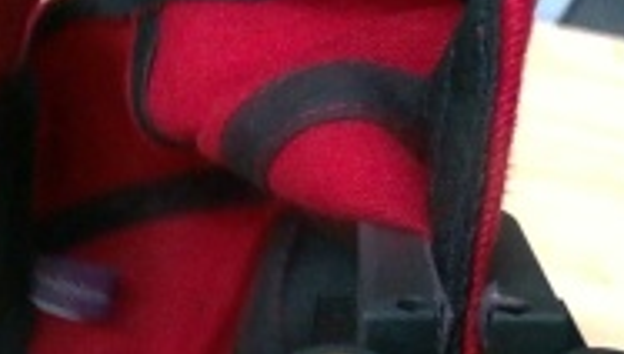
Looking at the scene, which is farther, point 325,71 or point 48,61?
point 48,61

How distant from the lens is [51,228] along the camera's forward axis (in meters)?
0.18

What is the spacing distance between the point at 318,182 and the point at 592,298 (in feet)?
0.69

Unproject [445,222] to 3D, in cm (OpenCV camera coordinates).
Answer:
(1.8, 0.6, 9.7)

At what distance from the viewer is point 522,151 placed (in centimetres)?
37.1

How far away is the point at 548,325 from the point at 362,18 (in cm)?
9.4

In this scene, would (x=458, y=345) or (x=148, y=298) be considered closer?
(x=458, y=345)

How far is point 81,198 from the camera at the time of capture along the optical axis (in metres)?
0.18

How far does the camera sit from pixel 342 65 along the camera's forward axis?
15.2cm

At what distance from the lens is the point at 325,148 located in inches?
5.44

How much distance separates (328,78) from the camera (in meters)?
0.15

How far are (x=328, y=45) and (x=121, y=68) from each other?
0.06 meters

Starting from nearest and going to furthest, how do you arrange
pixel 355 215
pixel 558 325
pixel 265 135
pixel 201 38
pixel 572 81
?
pixel 558 325 → pixel 355 215 → pixel 265 135 → pixel 201 38 → pixel 572 81

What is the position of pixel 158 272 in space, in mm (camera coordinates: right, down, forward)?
(-38, 24, 181)

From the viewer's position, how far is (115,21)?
0.18 meters

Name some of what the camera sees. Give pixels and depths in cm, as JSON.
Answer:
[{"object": "cap", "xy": [288, 41], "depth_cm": 16.4}]

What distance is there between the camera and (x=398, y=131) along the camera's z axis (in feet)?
0.43
